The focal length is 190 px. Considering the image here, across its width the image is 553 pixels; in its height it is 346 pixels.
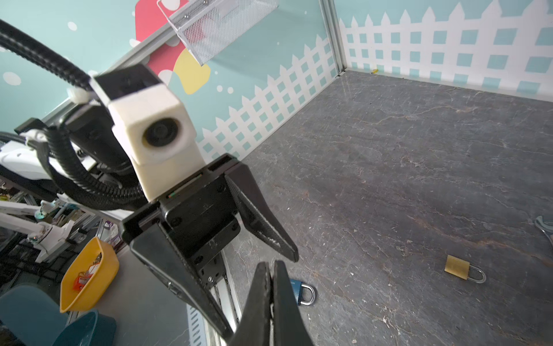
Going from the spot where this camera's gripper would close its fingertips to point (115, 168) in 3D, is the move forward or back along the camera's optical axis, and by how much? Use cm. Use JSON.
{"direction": "forward", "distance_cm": 8.4}

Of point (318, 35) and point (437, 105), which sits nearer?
point (437, 105)

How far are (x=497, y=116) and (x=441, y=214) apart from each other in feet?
0.795

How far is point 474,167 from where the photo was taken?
35.7 centimetres

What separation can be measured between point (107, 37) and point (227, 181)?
1.958 feet

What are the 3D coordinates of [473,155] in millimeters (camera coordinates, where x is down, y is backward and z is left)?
(-17, -370, -387)

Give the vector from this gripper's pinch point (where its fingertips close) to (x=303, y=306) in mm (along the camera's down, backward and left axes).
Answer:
(189, -258, -58)

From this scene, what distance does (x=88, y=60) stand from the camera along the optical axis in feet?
1.622

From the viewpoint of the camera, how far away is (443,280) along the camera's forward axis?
289 millimetres

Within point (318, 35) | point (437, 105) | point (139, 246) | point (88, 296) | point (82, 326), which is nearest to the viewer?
point (139, 246)

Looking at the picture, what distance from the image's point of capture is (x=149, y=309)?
1.660 ft

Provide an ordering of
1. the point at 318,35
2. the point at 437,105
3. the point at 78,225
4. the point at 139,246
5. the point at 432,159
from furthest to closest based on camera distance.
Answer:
the point at 78,225 → the point at 318,35 → the point at 437,105 → the point at 432,159 → the point at 139,246

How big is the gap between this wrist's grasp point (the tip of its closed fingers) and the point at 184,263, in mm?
58

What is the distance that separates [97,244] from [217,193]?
2.823ft

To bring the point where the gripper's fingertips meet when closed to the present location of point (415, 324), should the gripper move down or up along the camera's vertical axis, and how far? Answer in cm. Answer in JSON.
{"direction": "down", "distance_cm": 16.1}

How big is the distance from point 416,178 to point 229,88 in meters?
0.596

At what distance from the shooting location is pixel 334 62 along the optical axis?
2.689 ft

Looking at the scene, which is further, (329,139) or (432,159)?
(329,139)

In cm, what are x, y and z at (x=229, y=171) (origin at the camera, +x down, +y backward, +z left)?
(0.5, -15.9, 3.5)

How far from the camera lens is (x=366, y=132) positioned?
20.79 inches

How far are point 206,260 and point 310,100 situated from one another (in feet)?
2.368

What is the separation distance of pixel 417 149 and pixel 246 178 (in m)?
0.443

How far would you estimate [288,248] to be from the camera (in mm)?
128

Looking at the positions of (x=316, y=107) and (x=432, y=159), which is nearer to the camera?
(x=432, y=159)

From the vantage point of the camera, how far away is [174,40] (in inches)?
21.79

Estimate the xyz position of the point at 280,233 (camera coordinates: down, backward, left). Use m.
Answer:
(0.043, -0.130, -0.006)

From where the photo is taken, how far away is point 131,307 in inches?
21.16
